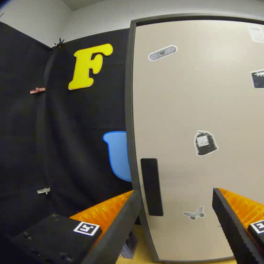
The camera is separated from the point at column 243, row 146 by 23 centimeters.
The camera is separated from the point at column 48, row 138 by 83 centimeters.
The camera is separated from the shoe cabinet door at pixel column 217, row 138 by 25 centimeters.
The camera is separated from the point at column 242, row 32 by 21 centimeters.
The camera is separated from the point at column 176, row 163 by 28 centimeters.
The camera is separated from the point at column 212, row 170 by 26 centimeters.
